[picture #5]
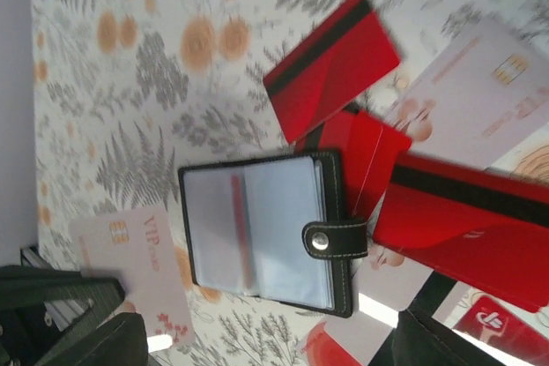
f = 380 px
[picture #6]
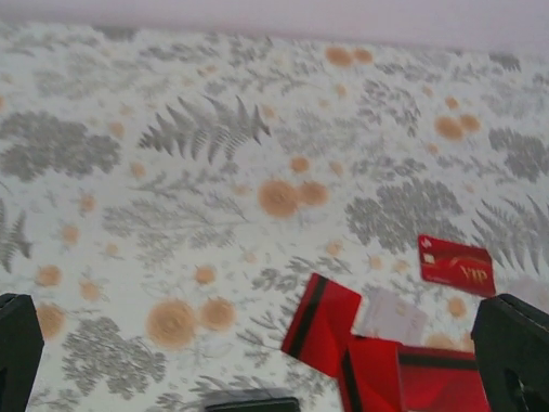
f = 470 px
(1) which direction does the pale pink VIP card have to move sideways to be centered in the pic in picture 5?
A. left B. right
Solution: A.
